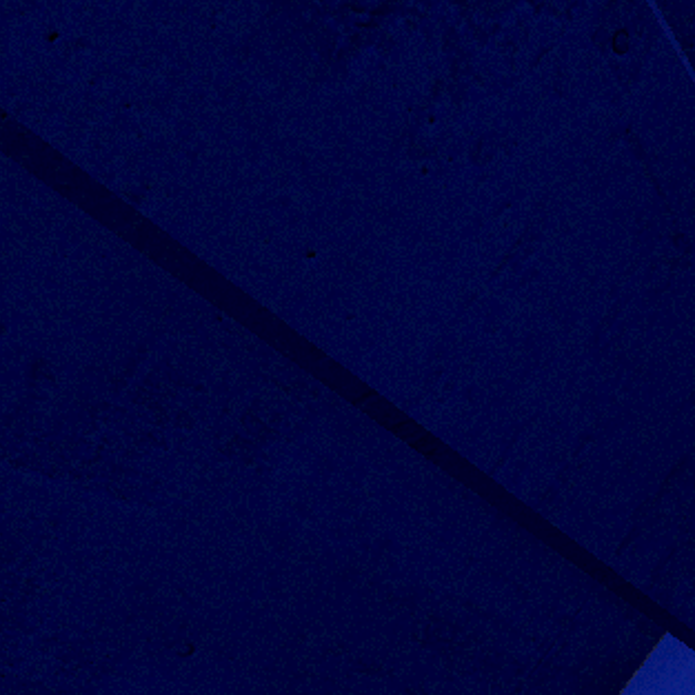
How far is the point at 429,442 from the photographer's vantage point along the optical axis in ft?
4.88

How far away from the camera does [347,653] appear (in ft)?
6.86

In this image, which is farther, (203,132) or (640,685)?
(640,685)

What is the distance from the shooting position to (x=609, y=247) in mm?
1511

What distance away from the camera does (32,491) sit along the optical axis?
1.75m

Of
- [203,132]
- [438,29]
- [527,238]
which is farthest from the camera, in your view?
[527,238]

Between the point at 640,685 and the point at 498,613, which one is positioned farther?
the point at 640,685

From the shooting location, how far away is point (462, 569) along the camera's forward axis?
2.17 metres

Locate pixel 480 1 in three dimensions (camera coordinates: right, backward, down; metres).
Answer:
(0.24, -1.33, -0.58)

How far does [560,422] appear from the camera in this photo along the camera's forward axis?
1.56 m

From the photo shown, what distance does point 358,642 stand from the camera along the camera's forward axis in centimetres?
210

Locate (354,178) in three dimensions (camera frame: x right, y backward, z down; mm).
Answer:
(24, -1322, -277)

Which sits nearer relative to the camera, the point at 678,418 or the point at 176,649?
the point at 678,418

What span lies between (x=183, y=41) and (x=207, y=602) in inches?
52.6

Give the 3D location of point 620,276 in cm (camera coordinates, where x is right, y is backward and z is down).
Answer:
(60, -153, -15)

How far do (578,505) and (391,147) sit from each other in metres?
0.90

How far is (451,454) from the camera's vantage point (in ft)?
4.92

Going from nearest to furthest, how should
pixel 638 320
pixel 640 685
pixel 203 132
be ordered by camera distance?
pixel 203 132 → pixel 638 320 → pixel 640 685

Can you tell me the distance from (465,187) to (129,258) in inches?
30.2

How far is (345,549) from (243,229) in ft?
3.52

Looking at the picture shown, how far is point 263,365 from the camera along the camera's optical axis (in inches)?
73.0

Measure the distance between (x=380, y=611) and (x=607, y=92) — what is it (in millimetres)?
1516

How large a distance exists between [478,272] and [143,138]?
0.61 meters
